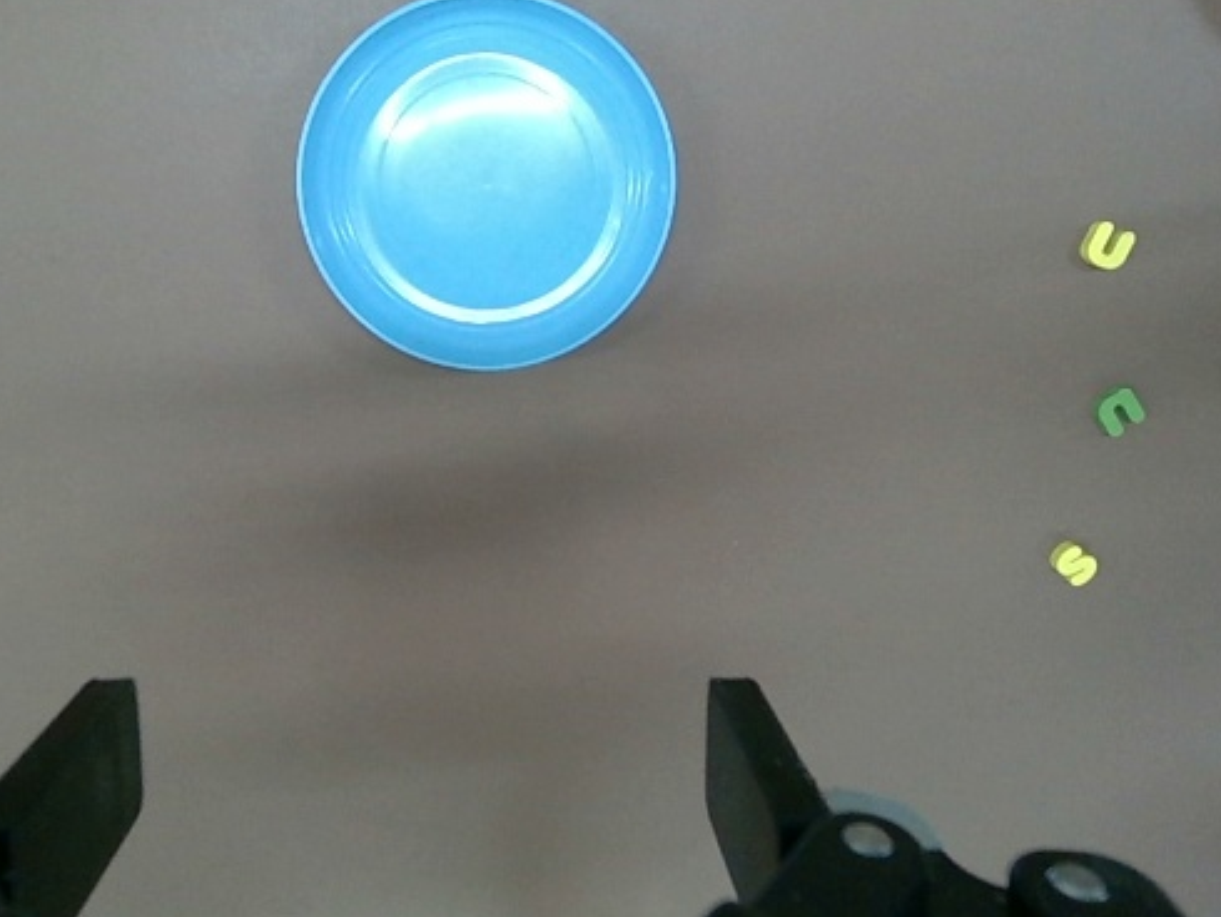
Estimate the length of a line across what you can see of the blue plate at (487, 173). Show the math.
Real size ≈ 19.6 cm
Opposite edges: (297, 180), (674, 180)
Size in the image = 674 - 297 = 377 px
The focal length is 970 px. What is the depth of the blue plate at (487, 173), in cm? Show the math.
Depth = focal length · real size / size in the image = 970 · 19.6 / 377 = 50.4 cm
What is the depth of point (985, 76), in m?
0.523
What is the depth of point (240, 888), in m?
0.602
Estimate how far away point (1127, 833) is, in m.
0.612
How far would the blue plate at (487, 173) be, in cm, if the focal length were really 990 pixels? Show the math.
Depth = focal length · real size / size in the image = 990 · 19.6 / 377 = 51.5 cm
